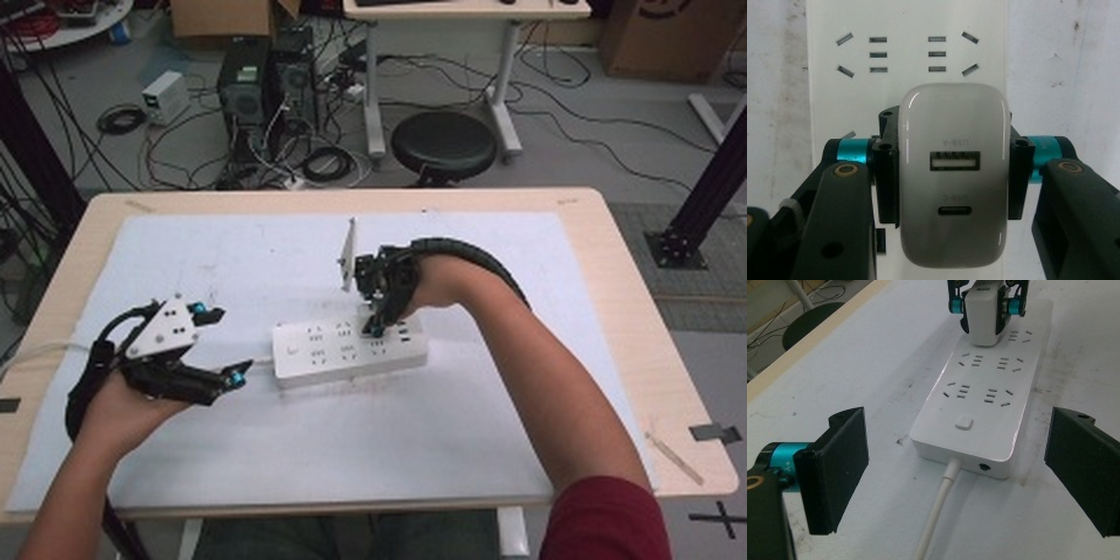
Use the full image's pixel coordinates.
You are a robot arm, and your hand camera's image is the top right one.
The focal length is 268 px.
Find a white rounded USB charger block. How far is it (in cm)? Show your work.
Location: (953, 173)
Endpoints: (953, 84), (953, 266)
Apparent size = 266 − 84 = 182 px
Real size ≈ 5.2 cm
Depth = focal length × real size / apparent size = 268 × 5.2 / 182 = 7.7 cm
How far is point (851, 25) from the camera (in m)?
0.11
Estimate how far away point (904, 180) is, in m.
0.07
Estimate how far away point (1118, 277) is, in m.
0.04
